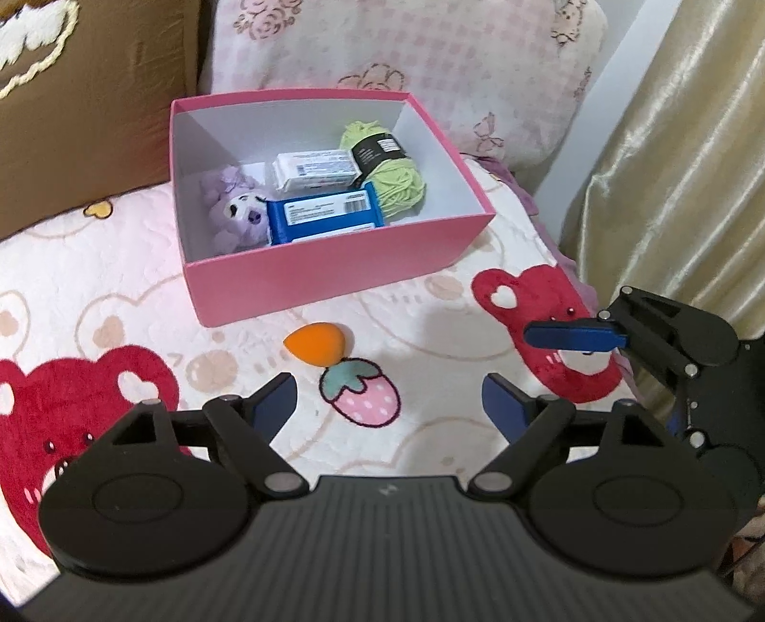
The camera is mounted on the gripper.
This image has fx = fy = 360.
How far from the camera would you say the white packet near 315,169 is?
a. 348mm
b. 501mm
a
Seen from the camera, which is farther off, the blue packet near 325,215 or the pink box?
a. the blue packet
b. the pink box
a
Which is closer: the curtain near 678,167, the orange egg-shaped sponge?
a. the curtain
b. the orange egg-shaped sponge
b
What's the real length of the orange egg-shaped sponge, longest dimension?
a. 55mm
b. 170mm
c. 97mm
a
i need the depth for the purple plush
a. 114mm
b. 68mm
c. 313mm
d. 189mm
c
